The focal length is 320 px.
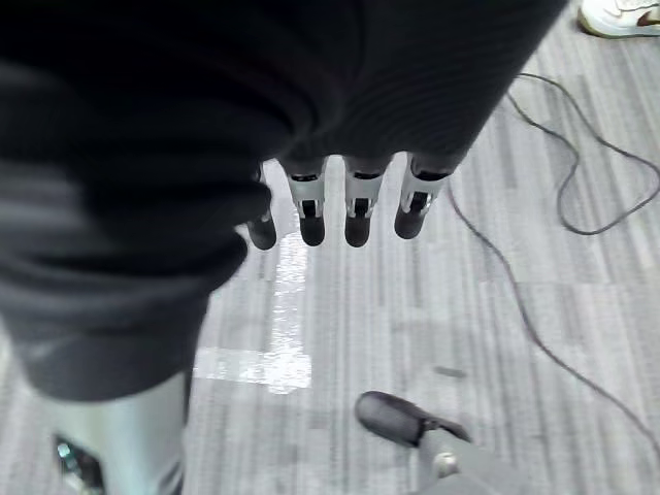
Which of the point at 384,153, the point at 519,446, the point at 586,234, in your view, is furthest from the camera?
the point at 586,234

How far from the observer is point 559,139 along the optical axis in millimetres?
715

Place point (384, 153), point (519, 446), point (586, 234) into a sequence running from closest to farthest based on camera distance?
point (384, 153)
point (519, 446)
point (586, 234)

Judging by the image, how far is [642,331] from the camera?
1.944 ft

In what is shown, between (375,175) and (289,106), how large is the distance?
0.089 m

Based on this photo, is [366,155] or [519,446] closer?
[366,155]

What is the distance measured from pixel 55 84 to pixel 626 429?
0.829 metres

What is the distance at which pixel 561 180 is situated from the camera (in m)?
0.689

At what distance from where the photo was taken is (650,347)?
585 millimetres

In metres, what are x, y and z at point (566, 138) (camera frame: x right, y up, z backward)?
(0.554, 0.276, -0.714)

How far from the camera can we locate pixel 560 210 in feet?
2.200

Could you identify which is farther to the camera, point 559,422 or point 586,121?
point 586,121

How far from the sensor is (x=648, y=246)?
2.075 ft

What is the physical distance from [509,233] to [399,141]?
0.686 m

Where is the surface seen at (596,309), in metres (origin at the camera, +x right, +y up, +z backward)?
(0.528, -0.086, -0.608)

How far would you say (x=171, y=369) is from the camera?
0.074 meters

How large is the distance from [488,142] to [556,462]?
2.083 ft

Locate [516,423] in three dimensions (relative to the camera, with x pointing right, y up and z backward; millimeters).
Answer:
(354, -281, -572)

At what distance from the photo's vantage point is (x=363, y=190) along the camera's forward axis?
0.164 m

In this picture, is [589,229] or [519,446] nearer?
[519,446]

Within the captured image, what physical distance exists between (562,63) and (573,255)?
49.9 centimetres

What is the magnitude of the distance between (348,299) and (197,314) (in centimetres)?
58.2

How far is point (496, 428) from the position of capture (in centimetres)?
57.1
